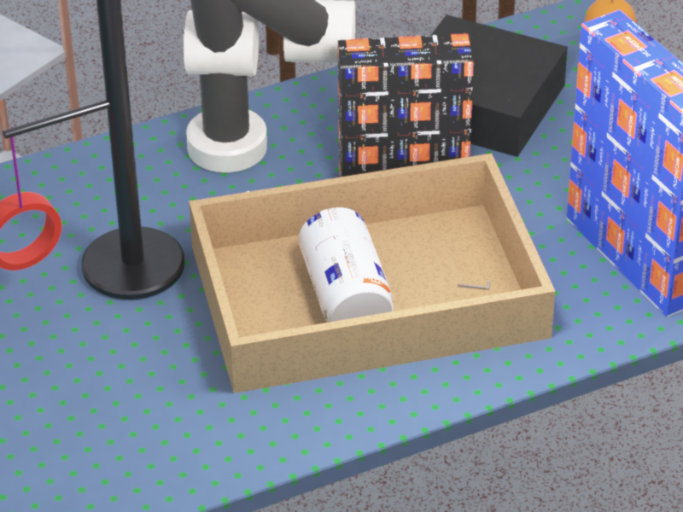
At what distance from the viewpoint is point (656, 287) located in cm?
263.1

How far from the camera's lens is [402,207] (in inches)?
108.67

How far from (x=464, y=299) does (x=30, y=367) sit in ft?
1.67

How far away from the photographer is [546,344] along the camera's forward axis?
8.544ft

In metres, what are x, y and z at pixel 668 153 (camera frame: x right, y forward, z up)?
(0.367, 2.505, 0.116)

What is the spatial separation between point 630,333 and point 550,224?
0.701 ft

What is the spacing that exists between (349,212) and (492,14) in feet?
5.90

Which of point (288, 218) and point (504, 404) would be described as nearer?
point (504, 404)

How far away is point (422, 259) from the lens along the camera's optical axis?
2713 millimetres

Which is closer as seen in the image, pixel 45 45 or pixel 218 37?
pixel 218 37

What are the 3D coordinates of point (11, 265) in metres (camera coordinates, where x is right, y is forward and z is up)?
(-0.386, 2.606, -0.011)

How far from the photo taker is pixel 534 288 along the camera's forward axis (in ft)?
8.42

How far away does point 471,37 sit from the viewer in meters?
2.95

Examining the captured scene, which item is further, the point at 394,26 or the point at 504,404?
the point at 394,26

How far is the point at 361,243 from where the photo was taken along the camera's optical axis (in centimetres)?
261.8

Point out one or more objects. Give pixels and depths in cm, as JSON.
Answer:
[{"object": "box", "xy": [403, 101], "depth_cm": 270.4}]

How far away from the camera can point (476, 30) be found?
9.718 ft

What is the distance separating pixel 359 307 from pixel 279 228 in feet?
0.70
